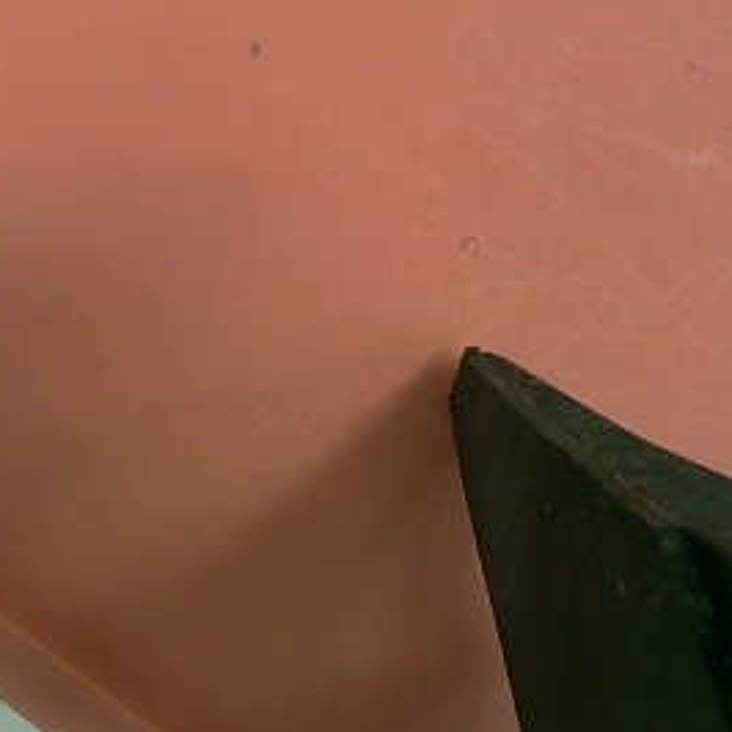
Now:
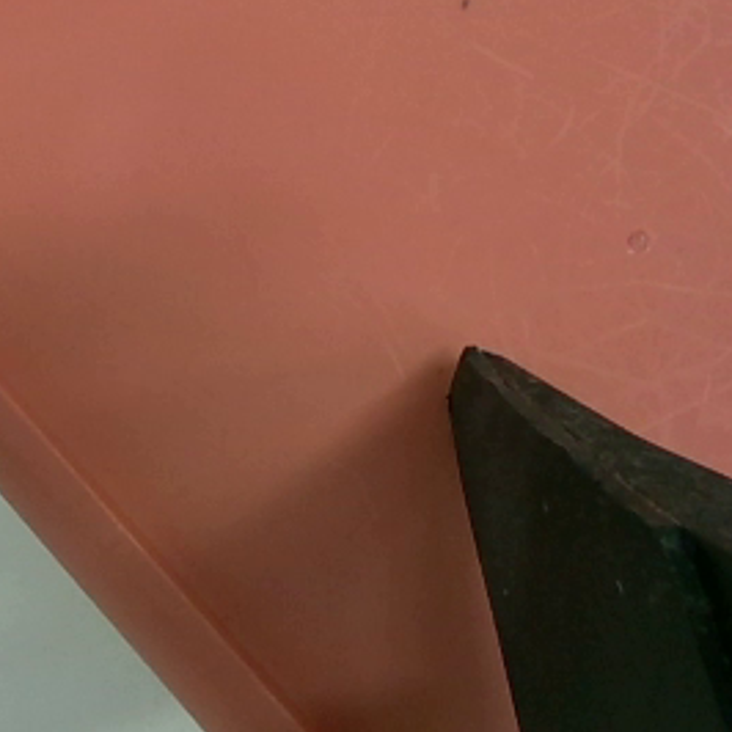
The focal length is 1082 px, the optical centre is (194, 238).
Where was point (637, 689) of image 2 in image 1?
on the gripper
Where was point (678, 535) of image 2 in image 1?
on the gripper
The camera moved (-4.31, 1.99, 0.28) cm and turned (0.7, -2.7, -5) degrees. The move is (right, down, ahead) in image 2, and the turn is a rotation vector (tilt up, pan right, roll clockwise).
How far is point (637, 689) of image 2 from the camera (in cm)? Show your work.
Match in image 1: it moves with the camera, so can't triangulate
Estimated depth: about 9.0 cm
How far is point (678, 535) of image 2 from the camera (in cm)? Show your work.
Match in image 1: it moves with the camera, so can't triangulate
Estimated depth: about 8.4 cm
